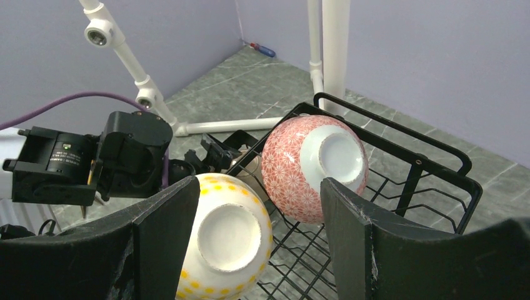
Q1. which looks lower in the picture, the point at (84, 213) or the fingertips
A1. In the picture, the point at (84, 213) appears lower than the fingertips.

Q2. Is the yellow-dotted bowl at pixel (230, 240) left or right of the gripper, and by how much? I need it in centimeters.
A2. For the fingers to line up with the yellow-dotted bowl at pixel (230, 240), the hand should shift 2.5 centimeters left.

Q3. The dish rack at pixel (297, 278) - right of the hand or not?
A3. yep

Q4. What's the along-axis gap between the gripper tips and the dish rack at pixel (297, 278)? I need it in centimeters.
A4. The approach depth from the fingertips to the dish rack at pixel (297, 278) is about 4.2 centimeters.

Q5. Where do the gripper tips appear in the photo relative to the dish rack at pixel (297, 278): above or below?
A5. In the photo, the gripper tips are above the dish rack at pixel (297, 278).

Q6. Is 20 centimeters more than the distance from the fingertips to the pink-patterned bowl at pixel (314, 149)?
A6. yep

